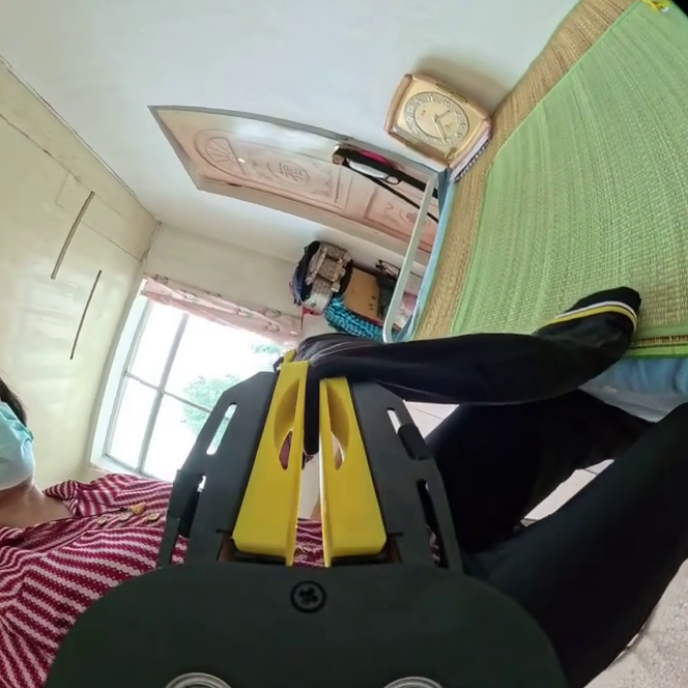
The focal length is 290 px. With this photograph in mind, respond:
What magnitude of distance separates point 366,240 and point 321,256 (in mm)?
362

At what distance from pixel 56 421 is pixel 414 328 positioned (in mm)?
3254

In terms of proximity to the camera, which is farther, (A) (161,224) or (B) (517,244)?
(A) (161,224)

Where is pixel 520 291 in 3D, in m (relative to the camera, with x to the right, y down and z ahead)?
(0.314, -0.097, 0.466)

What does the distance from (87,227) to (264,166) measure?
5.538 ft

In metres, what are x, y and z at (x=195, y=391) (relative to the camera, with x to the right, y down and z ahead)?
(-1.633, 0.499, 2.882)

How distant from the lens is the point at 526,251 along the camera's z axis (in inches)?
18.73

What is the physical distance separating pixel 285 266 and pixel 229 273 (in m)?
0.587

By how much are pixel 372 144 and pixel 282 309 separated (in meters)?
1.919

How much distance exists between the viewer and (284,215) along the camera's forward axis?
6.648 feet

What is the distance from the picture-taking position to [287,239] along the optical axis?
8.112ft

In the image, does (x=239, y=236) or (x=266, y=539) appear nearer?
(x=266, y=539)

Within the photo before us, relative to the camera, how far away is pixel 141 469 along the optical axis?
106.66 inches

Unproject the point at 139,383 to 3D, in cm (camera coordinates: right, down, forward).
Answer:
(-238.2, 42.4, 281.7)

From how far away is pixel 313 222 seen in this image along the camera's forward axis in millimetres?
2016

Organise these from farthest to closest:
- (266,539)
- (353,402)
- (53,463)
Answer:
1. (53,463)
2. (353,402)
3. (266,539)

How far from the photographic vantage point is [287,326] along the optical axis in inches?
108.10

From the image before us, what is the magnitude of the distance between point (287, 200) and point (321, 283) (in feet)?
2.187

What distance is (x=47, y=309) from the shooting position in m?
1.554

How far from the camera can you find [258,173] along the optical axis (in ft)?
5.518

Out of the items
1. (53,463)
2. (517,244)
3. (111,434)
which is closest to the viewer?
(517,244)

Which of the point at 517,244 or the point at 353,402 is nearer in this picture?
the point at 353,402

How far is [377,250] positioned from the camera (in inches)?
82.36
